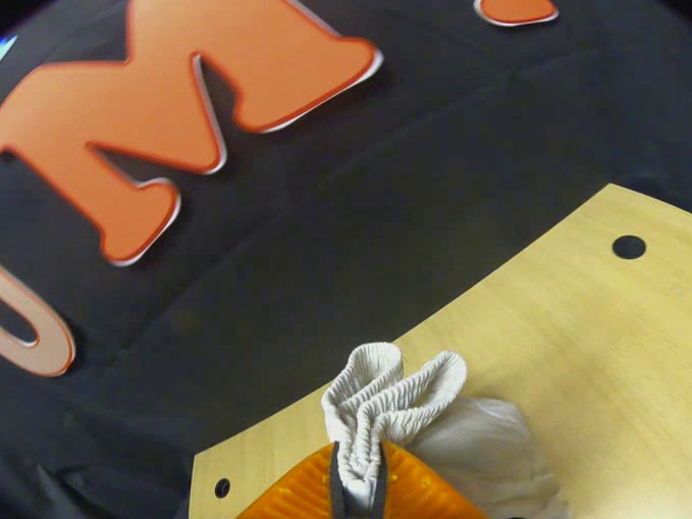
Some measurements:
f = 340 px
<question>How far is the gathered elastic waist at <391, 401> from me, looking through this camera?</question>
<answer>From the viewpoint of this photo, the gathered elastic waist at <391, 401> is 14 cm away.</answer>
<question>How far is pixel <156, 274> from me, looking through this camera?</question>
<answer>From the viewpoint of this photo, pixel <156, 274> is 33 cm away.</answer>
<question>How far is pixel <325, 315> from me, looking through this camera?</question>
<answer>From the viewpoint of this photo, pixel <325, 315> is 41 cm away.</answer>
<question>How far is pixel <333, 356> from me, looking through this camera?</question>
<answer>From the viewpoint of this photo, pixel <333, 356> is 44 cm away.</answer>
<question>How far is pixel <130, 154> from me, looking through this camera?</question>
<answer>From the viewpoint of this photo, pixel <130, 154> is 24 cm away.</answer>
